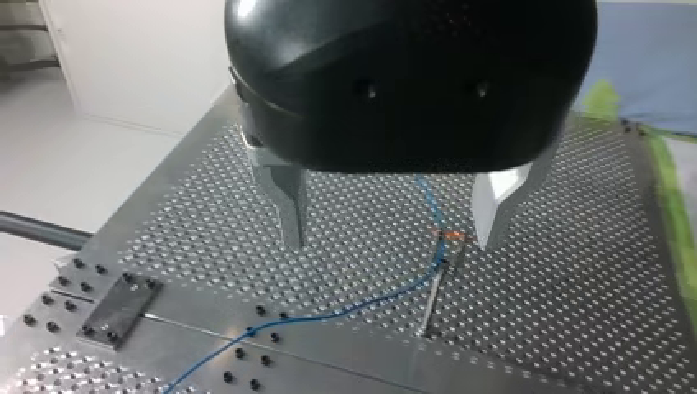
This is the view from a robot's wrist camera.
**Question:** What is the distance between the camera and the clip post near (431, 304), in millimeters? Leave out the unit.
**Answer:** 575

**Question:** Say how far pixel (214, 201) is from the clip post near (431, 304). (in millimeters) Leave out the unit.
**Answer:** 363

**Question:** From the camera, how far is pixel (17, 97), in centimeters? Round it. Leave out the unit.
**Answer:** 213

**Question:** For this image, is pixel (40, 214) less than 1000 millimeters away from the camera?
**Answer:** no

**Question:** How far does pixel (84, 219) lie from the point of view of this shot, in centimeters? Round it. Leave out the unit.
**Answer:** 164

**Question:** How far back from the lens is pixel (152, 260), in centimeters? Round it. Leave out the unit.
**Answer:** 65

